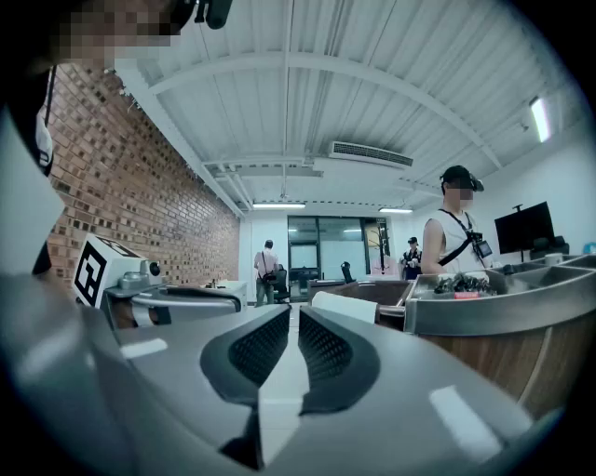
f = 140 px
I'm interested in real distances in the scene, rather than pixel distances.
Query: Distance, the point at <267, 355> to the point at <332, 348>?
Result: 4.6 cm
Query: What's the depth to the point at <262, 285>?
Result: Roughly 275.3 cm from the viewpoint.
Query: Could you work out the distance between the point at <331, 337> and the point at <262, 285>?
Result: approx 296.5 cm
Query: Calculate the distance from the point at <344, 345> to the point at <338, 350>.
Result: 0.7 cm or so.
Query: So how far away from us is the point at <338, 350> in this picture?
Result: Its depth is about 6.4 cm.
Query: What distance is the point at <331, 337> from the camera at?
Result: Roughly 7.0 cm.
